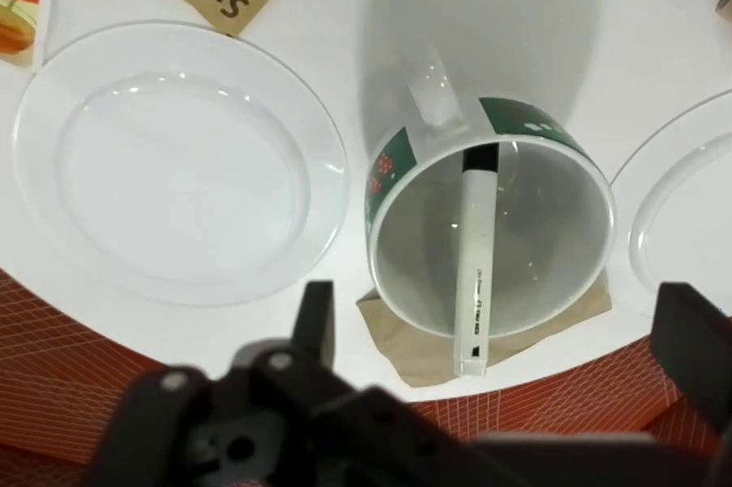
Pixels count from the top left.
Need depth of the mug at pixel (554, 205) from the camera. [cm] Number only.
31.8
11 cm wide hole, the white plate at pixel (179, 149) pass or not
Nope.
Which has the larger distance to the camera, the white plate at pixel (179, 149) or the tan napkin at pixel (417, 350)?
tan napkin
